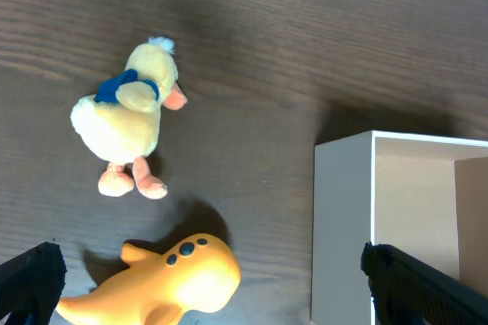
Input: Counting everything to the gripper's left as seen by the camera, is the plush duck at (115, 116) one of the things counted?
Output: Yes.
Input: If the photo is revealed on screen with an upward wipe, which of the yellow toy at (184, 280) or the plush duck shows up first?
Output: The yellow toy.
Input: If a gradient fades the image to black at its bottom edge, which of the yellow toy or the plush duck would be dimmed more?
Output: The yellow toy.
